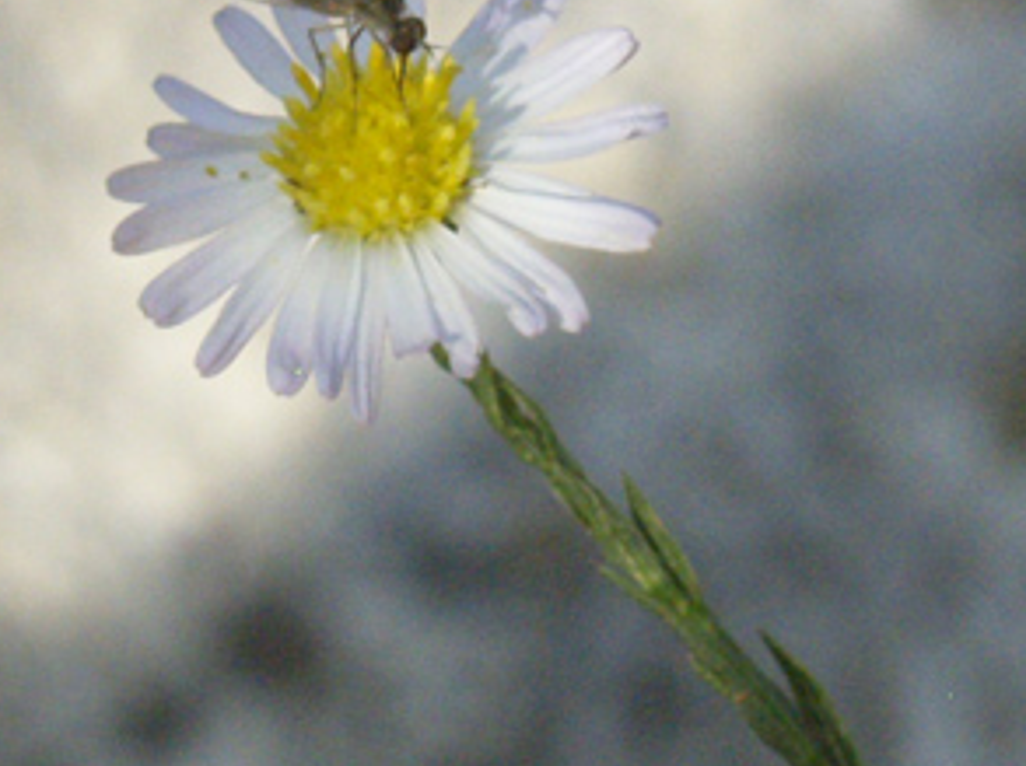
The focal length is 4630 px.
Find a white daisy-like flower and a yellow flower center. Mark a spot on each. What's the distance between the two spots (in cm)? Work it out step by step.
White daisy-like flower: at (379, 187), depth ≈ 13.2 cm
Yellow flower center: at (376, 145), depth ≈ 13.3 cm
Difference in the image plane ≈ 0.1 cm
Depth difference = 13.3 - 13.2 = 0.1 cm
Distance = sqrt(difference in the image plane^2 + depth difference^2) = sqrt(0.1^2 + 0.1^2) = 0.1 cm
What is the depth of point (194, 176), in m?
0.135
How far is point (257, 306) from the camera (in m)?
0.131
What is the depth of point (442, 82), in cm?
13.2
